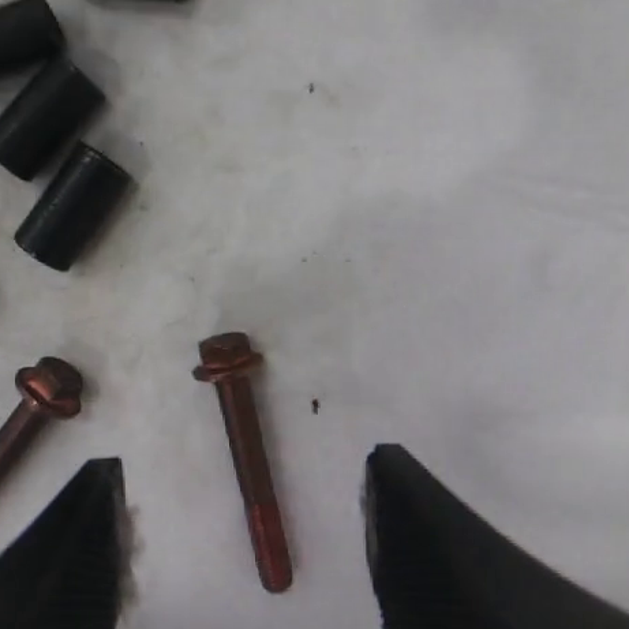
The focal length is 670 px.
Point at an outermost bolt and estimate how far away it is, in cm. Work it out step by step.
Pixel: (236, 411)
Opposite edges: (223, 333), (256, 567)
Size in the image = √((256 - 223)² + (567 - 333)²) = 236 px
Physical size ≈ 7.1 cm
Depth = focal length · physical size / size in the image = 670 · 7.1 / 236 = 20.2 cm
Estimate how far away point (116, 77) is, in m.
0.19
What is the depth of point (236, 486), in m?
0.20
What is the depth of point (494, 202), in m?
0.19
